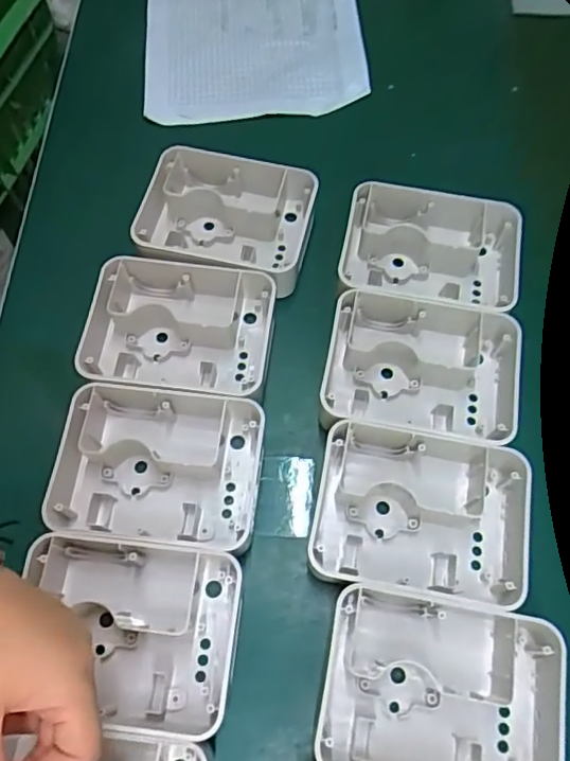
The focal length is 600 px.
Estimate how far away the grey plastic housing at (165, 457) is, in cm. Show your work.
Edge pixels: (57, 453), (259, 478)
True span ≈ 13.5 cm
Span in pixels = √((259 - 57)² + (478 - 453)²) = 204 px
Distance = focal length × true span / span in pixels = 600 × 13.5 / 204 = 39.7 cm
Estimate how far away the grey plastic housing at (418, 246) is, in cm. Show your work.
Edge pixels: (345, 232), (520, 259)
True span ≈ 13.5 cm
Span in pixels = √((520 - 345)² + (259 - 232)²) = 177 px
Distance = focal length × true span / span in pixels = 600 × 13.5 / 177 = 45.8 cm
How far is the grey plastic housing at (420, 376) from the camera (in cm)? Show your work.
Edge pixels: (326, 358), (520, 376)
True span ≈ 13.6 cm
Span in pixels = √((520 - 326)² + (376 - 358)²) = 195 px
Distance = focal length × true span / span in pixels = 600 × 13.6 / 195 = 41.8 cm
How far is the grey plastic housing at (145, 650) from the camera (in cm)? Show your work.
Edge pixels: (22, 574), (242, 574)
True span ≈ 13.1 cm
Span in pixels = 242 - 22 = 220 px
Distance = focal length × true span / span in pixels = 600 × 13.1 / 220 = 35.7 cm
